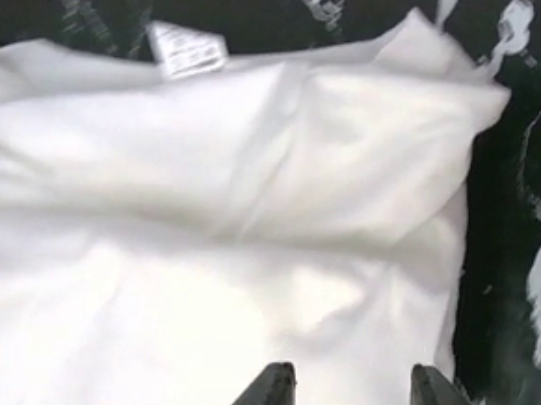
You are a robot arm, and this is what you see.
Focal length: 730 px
1. In this image, is the small printed care label narrower than 1.3 inches? (Y/N)
Y
2. Along the viewing direction, how far away is the white cloth at pixel (114, 238)? Measure in inches.
about 9.7 inches
3. Find the distance between the small printed care label at pixel (184, 52) and the white cloth at pixel (114, 238). Measure in inches.
about 3.2 inches
